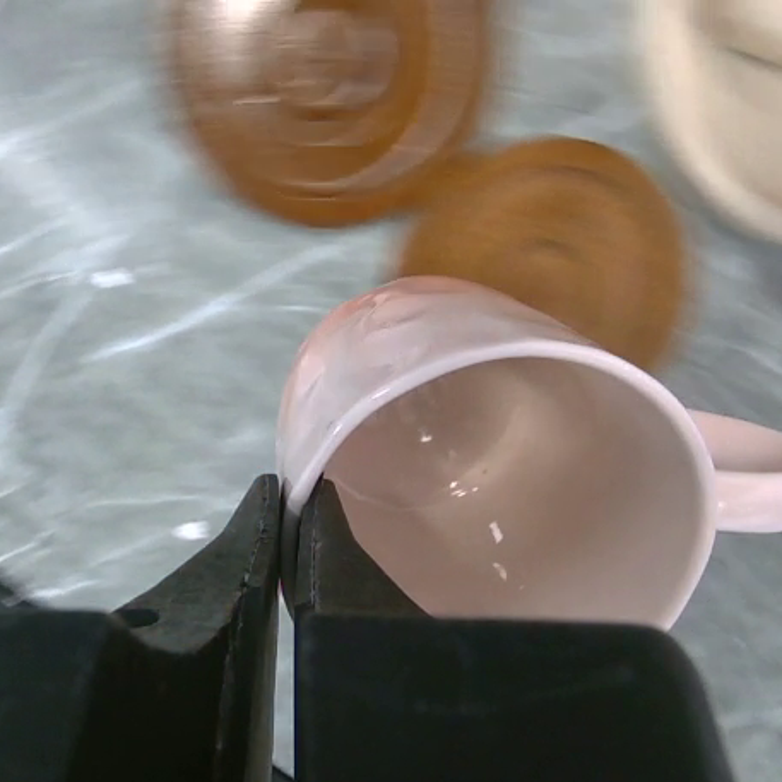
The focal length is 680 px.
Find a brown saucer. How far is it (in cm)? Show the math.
Position in the image: (556, 223)
Edges: (449, 190), (685, 280)
Size in pixels = sqrt((685 - 449)**2 + (280 - 190)**2) = 253 px
True size ~ 9.1 cm
Distance from the camera = focal length * true size / size in pixels = 680 * 9.1 / 253 = 24.5 cm
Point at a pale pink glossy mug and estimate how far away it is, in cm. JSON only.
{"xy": [519, 474], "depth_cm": 18.8}
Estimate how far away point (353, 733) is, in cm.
3.0
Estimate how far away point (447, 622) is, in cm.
3.4
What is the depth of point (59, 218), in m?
0.237
